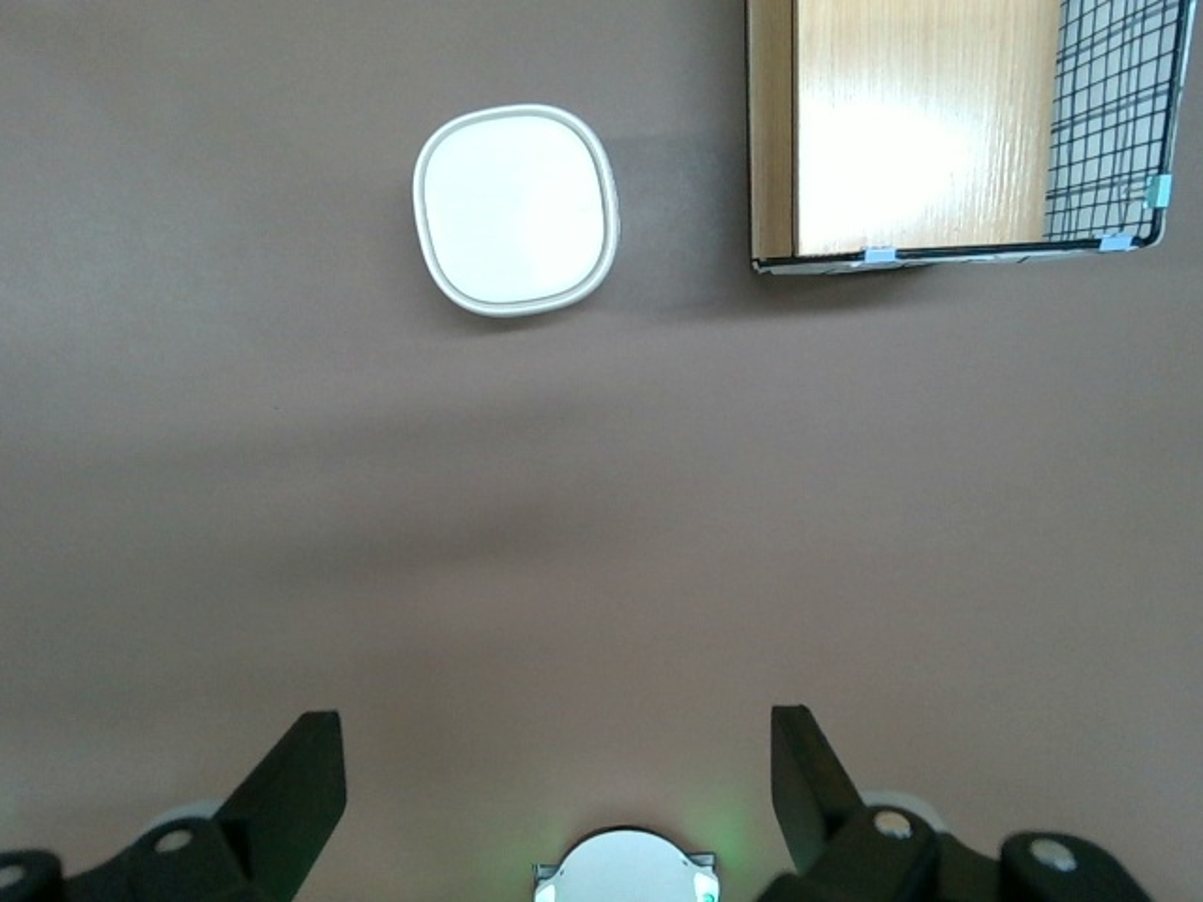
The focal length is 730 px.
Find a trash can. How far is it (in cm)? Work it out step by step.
Position in the image: (517, 207)
Opposite edges: (501, 107), (531, 315)
Apparent span = sqrt((531 - 501)^2 + (315 - 107)^2) = 210 px
Actual span ≈ 13.2 cm
Depth = focal length * actual span / apparent span = 730 * 13.2 / 210 = 45.9 cm
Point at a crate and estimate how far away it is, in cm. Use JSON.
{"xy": [921, 132], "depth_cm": 43.6}
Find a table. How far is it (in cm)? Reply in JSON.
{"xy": [226, 470], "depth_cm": 65.4}
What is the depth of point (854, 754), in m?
0.723
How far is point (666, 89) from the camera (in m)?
0.581
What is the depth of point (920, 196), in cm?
44.4
